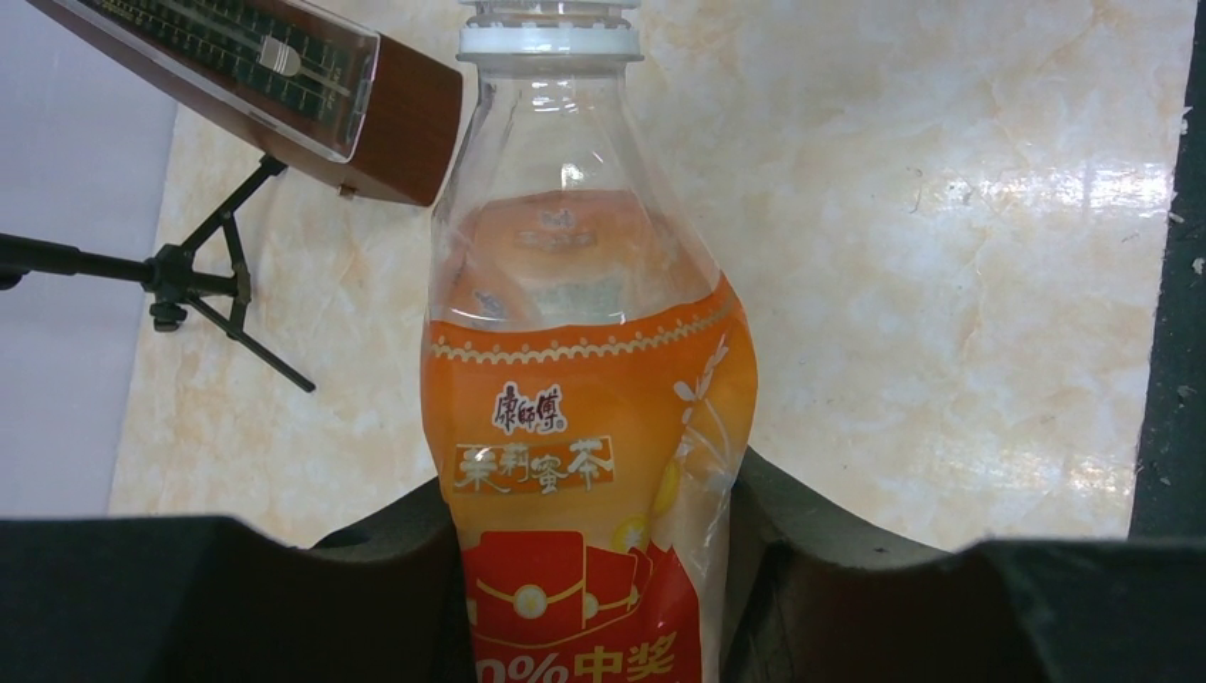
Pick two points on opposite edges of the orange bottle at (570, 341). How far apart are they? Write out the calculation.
Actual span ~ 5.2 cm
Opposite edges: (424, 341), (750, 341)
Apparent span = 750 - 424 = 326 px
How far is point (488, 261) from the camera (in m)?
0.089
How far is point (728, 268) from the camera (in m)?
0.320
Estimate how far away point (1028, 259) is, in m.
0.264
